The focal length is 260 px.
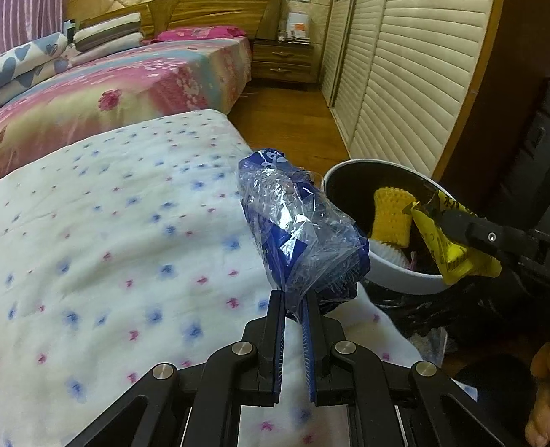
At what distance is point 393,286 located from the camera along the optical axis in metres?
0.235

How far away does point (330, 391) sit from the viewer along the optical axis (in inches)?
2.47

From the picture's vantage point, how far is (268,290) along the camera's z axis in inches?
7.00

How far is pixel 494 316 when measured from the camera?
1.494 feet

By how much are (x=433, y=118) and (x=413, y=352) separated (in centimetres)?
66.3

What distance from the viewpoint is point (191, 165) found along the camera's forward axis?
0.279m

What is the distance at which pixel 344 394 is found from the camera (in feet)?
0.206

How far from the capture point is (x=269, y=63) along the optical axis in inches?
82.62

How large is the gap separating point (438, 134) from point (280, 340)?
0.684 m

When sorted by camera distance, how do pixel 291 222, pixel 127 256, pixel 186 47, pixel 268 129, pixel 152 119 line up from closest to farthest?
pixel 291 222
pixel 127 256
pixel 152 119
pixel 186 47
pixel 268 129

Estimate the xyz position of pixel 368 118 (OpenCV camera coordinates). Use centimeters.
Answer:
(43.0, -49.7, 113.7)

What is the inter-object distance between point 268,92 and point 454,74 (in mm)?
1948

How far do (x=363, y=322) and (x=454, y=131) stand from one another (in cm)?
56.7

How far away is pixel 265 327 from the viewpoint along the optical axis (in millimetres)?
88

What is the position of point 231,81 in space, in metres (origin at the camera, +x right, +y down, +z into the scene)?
(-0.250, -0.780, 1.311)

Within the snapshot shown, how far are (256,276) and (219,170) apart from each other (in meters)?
0.135

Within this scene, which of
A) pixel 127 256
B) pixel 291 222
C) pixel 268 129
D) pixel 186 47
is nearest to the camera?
pixel 291 222

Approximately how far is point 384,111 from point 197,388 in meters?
1.104

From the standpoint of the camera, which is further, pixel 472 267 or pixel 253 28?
pixel 253 28

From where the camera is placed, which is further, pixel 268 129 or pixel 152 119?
pixel 268 129

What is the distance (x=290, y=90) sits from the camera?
226.6 centimetres

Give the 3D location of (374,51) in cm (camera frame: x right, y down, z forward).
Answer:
(47.0, -85.3, 104.8)

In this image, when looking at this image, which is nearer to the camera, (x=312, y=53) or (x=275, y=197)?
(x=275, y=197)
